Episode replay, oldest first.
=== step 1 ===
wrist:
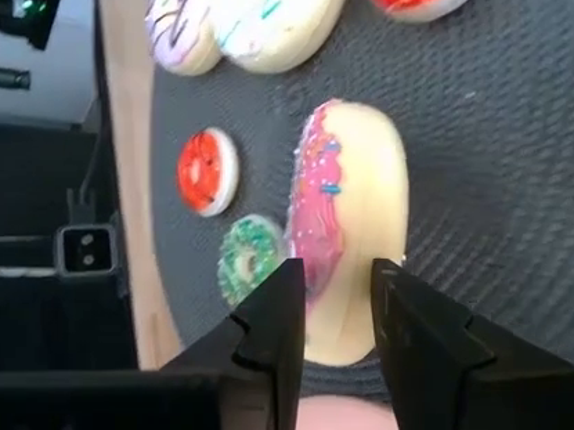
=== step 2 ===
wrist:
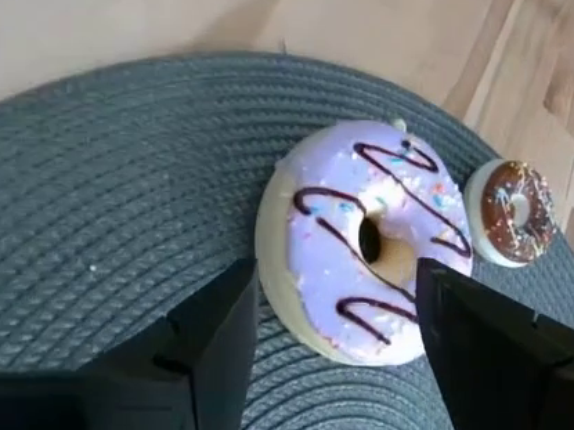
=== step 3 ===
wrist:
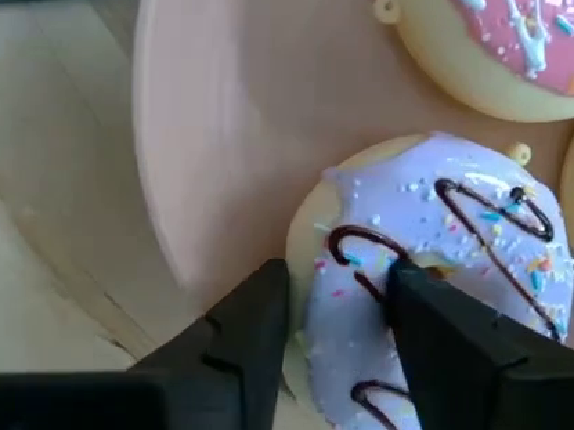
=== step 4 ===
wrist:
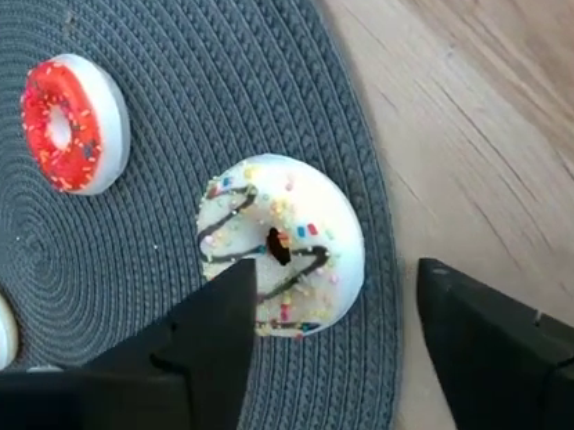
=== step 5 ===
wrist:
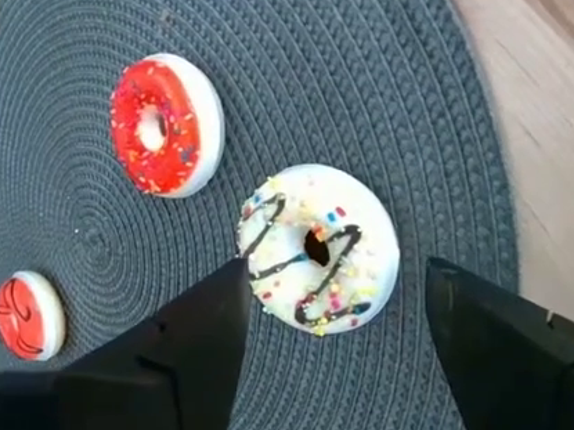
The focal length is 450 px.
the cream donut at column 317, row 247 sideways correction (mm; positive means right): -6
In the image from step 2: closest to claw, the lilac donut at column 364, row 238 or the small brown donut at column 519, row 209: lilac donut
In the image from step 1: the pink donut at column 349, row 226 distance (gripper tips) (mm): 15
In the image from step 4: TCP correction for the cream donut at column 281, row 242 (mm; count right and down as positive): (-15, -9)
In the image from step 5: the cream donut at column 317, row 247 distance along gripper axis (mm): 14
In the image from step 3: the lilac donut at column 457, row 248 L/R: right
